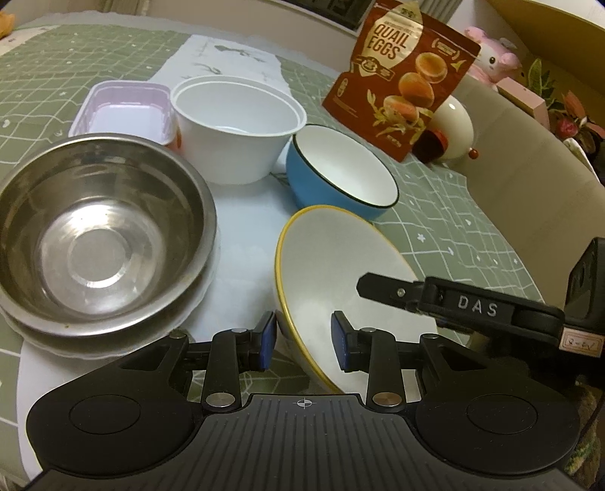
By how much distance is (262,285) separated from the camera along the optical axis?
0.23 m

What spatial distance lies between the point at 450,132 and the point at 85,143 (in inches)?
29.76

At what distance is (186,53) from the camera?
53.4 centimetres

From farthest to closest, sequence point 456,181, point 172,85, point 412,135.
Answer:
point 456,181 > point 412,135 > point 172,85

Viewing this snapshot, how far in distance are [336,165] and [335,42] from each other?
1988 mm

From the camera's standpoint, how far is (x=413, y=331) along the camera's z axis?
0.634 ft

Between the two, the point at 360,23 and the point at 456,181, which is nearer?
the point at 456,181

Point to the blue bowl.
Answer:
(340,178)

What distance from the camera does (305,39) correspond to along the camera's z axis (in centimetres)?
165.0

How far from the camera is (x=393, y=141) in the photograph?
0.58 m

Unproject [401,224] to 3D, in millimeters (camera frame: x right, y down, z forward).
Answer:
(139, -37, 383)

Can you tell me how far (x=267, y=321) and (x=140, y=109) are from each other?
1.176ft

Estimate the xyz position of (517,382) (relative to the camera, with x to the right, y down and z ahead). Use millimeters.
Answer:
(59, 36, 54)

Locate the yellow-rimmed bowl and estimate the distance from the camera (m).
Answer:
(340, 272), 0.211 m

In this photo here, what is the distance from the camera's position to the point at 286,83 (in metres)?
0.62

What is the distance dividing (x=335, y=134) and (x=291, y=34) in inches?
75.37

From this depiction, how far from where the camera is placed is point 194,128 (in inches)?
8.58

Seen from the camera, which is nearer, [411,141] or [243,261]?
[243,261]

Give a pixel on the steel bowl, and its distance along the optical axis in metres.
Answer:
(95, 242), 0.173 metres

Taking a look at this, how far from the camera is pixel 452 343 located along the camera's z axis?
85 mm
